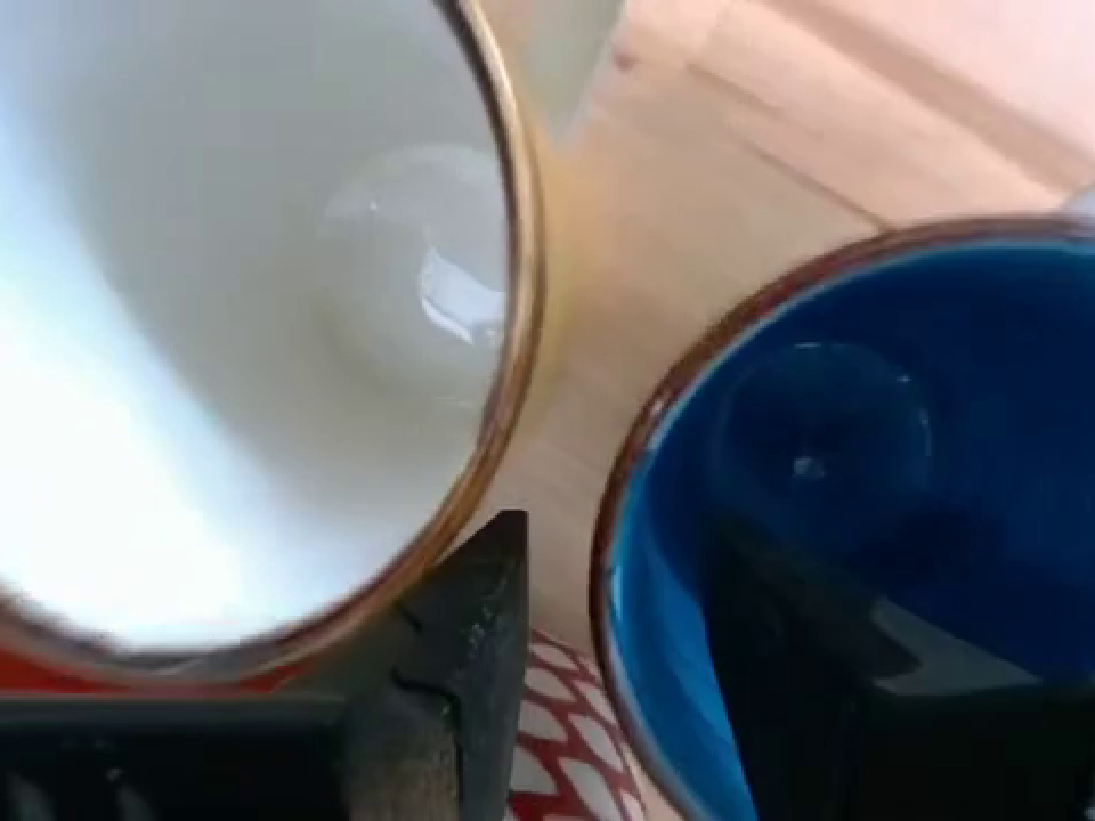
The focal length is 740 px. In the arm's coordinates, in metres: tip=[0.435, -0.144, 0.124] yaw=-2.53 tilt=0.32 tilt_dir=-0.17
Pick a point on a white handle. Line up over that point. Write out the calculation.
White handle: at (564, 55)
Going straight down, the gripper lands at: (675, 420)
Offset right in the image ~ -0.035 m
Offset up in the image ~ 0.110 m
Image right, in the arm's axes = (cos(yaw), sin(yaw)) = (cos(-2.53), sin(-2.53)) = (-0.819, -0.574)
Image up, in the arm's axes = (-sin(yaw), cos(yaw)) = (0.574, -0.819)
Move = offset right * image right + offset up * image up = -0.035 * (-0.819, -0.574) + 0.110 * (0.574, -0.819) = (0.092, -0.070) m
Target = tip + move = (0.435, -0.144) + (0.092, -0.070) = (0.527, -0.214) m
Length of the move = sqrt(0.092**2 + (-0.070)**2) = 0.116 m
Lined up before moving (within 0.02 m)? 0.116 >= 0.02, so no
